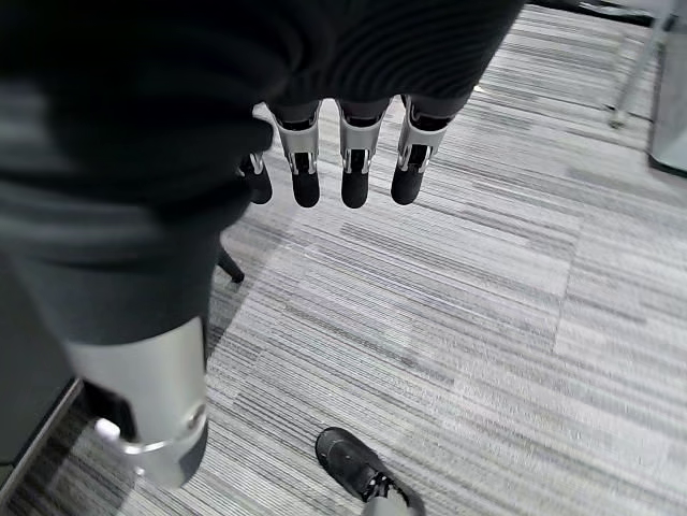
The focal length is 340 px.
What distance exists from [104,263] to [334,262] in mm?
642

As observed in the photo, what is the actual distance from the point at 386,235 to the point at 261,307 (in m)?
0.295

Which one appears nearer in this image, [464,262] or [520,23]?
[464,262]

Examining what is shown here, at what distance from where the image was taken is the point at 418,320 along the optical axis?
61.9 cm

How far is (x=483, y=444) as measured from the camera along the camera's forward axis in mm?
528

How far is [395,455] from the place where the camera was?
53.5 centimetres

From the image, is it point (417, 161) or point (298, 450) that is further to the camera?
point (298, 450)

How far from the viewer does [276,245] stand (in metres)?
0.722

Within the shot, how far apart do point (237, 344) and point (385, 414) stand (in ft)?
0.964

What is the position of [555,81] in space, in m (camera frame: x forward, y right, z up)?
(0.841, 0.572, 0.475)

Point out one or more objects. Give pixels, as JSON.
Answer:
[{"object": "grey striped floor", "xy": [505, 313]}]

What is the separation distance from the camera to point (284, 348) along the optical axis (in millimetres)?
625

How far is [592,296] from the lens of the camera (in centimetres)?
60.6

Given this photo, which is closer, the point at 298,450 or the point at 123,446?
the point at 123,446

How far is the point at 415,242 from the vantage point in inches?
27.10

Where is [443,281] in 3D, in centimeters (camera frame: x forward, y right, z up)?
(64.7, 22.7, -1.6)

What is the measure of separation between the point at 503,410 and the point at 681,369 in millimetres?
297

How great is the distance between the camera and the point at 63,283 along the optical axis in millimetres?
49
